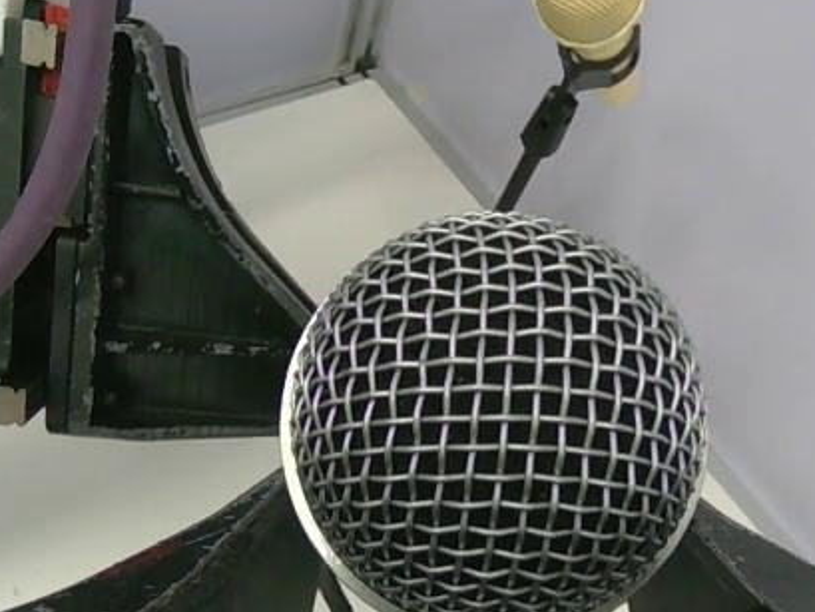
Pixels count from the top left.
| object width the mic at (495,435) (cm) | 5.7 |
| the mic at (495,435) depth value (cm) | 9.5 |
